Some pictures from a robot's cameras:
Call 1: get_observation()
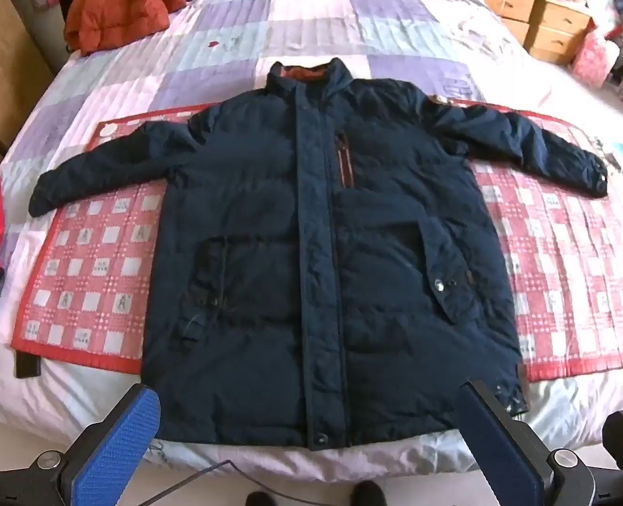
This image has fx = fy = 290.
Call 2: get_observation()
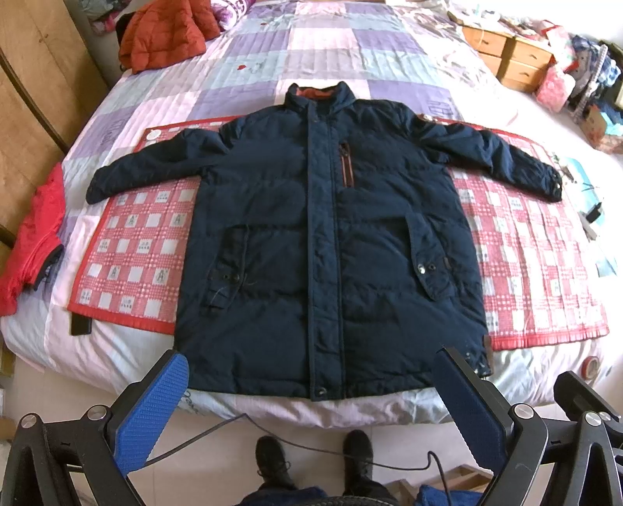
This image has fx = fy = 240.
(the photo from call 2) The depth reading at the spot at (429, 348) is 0.342 m.
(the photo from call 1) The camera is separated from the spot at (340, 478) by 0.330 m.
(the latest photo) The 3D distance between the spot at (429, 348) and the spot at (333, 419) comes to 0.201 m.
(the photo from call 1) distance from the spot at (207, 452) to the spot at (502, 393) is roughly 0.428 m
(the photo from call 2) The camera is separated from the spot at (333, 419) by 0.355 m.
